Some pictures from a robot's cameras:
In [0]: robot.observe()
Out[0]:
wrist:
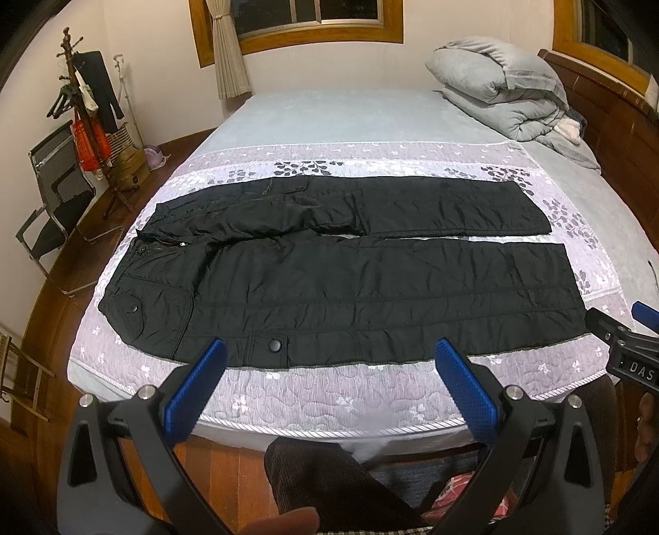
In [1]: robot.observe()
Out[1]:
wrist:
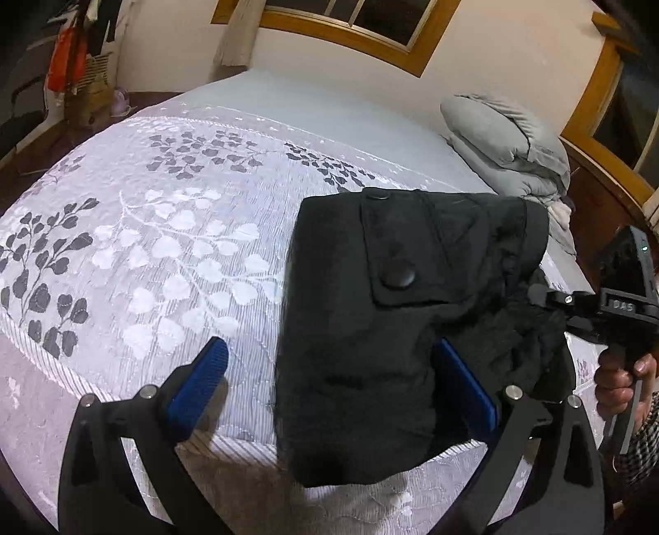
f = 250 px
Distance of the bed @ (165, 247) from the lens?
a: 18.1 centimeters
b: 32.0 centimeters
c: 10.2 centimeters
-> a
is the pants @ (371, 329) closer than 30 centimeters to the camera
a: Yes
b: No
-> a
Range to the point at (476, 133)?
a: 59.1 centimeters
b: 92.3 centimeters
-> b
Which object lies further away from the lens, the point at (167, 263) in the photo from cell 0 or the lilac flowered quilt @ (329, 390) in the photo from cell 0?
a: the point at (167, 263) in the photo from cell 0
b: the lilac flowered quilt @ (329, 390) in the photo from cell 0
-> a
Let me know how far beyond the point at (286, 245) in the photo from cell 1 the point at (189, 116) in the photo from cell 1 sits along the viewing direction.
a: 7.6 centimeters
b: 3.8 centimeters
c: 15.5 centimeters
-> c
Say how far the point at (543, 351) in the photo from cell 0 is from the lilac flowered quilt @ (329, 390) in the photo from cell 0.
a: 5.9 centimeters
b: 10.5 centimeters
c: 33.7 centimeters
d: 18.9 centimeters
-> c
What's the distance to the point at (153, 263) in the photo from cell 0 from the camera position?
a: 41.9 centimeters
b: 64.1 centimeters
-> a
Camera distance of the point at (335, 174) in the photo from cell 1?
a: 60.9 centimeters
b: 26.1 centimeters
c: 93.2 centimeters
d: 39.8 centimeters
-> d
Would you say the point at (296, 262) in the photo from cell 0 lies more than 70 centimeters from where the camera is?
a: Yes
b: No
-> b
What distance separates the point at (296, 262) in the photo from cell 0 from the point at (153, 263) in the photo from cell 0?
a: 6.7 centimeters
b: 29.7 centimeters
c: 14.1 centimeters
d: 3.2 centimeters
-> b
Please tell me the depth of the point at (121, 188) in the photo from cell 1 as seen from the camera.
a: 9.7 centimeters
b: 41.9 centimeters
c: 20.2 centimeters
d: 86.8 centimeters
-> c
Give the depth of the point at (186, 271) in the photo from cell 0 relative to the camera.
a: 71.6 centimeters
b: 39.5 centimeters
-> b
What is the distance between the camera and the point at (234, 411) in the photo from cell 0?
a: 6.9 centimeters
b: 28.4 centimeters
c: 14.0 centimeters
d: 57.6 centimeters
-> b
